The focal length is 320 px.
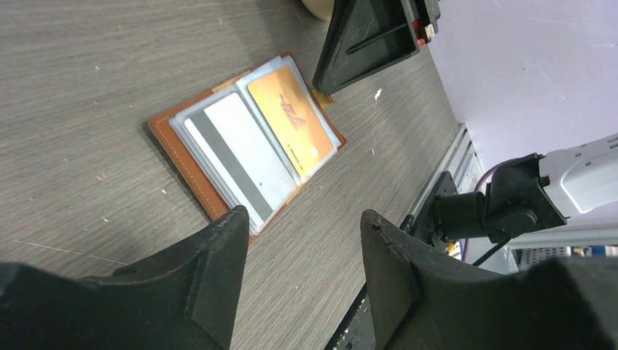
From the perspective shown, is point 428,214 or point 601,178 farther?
point 428,214

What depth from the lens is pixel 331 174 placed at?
30.9 centimetres

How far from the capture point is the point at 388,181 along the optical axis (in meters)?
0.39

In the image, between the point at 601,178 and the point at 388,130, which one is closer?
the point at 601,178

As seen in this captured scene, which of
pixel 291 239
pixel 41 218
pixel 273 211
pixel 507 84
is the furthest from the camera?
pixel 507 84

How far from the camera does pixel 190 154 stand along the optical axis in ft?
0.65

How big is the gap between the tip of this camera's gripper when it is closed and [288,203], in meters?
0.11

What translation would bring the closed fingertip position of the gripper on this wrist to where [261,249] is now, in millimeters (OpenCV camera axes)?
(-32, 36, 82)

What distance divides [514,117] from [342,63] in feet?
1.76

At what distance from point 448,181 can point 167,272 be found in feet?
1.66

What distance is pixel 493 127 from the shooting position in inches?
25.55

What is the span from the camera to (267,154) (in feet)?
0.78

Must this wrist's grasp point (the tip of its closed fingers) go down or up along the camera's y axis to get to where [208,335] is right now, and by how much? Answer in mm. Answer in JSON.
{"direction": "down", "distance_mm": 27}

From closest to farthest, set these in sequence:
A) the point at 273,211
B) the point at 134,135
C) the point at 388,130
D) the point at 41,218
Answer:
the point at 41,218 → the point at 134,135 → the point at 273,211 → the point at 388,130

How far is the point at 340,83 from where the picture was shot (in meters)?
0.25

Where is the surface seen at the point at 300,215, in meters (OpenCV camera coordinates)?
(-0.007, 0.032, 0.267)

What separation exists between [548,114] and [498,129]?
0.284 ft

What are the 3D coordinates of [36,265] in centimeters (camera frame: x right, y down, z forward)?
(-12.3, 4.0, 14.1)

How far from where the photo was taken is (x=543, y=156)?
0.37m

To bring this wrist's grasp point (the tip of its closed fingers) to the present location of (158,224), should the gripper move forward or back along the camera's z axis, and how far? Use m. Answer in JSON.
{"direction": "forward", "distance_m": 0.033}

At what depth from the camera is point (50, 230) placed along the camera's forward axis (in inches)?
5.77

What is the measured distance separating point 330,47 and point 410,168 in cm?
24.2

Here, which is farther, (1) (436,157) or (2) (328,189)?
(1) (436,157)

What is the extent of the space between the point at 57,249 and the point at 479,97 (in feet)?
2.30

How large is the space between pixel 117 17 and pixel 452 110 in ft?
1.99

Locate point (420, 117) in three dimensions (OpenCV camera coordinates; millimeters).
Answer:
(179, -97, 506)

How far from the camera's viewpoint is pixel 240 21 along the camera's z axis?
0.26 meters
